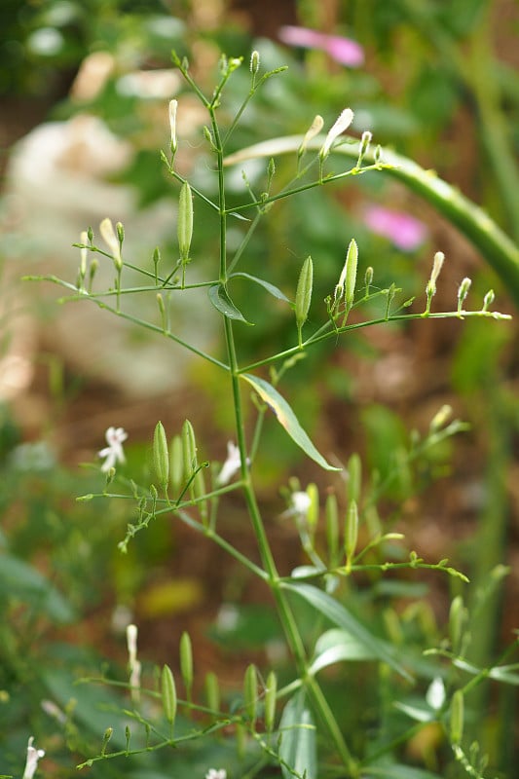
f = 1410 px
Query: What is the direct line distance between the drooping leaf near (348, 624) and the green seed pod near (304, 292)?
(A) 1.5 centimeters
(B) 2.8 centimeters
(C) 5.0 centimeters
(D) 9.1 centimeters
Result: (D)
Query: Measure longest side of the elongated seed pod near (185, 221).
(A) 3.7 centimeters
(B) 16.3 centimeters
(C) 1.7 centimeters
(D) 7.7 centimeters
Result: (C)
Query: What's the minimum gripper opening that fits around the green seed pod near (304, 292)?
Result: 0.3 centimeters
Query: Looking at this picture, how long is the small white flower near (337, 130)?
Result: 1.2 centimeters
